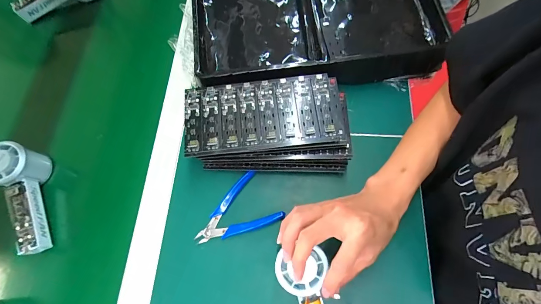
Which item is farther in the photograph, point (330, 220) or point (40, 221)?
point (40, 221)

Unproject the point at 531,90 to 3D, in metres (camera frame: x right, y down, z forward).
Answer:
(0.205, -0.048, 0.227)

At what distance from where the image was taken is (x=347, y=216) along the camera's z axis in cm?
29.4

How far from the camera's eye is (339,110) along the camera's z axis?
0.390 m

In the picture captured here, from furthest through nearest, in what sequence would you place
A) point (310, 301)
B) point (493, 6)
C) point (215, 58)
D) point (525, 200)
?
point (493, 6), point (215, 58), point (310, 301), point (525, 200)

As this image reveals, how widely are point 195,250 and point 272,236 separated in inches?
4.03

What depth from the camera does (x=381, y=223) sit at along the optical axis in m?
0.302

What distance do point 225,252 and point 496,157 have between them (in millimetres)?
320

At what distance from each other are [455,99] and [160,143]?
1.332 ft

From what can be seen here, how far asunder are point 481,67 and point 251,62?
297 mm

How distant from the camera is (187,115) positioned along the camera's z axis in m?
0.386

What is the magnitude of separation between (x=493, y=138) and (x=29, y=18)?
2.459 ft

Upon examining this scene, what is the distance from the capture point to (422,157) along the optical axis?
0.343m

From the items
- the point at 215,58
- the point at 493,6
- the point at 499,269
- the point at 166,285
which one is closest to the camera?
the point at 499,269

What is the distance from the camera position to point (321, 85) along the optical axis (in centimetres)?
39.2

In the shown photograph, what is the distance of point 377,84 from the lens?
1.499ft

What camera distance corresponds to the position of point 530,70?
22.8 cm

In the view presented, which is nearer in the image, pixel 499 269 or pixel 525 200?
pixel 525 200

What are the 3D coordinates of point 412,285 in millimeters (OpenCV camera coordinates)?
(176, 165, 357)

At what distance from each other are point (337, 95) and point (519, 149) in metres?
0.213

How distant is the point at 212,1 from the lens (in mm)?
478

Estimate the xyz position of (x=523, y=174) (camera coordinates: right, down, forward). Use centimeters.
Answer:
(20.1, 1.8, 22.9)

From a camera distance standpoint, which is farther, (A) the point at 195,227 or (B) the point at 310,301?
(A) the point at 195,227
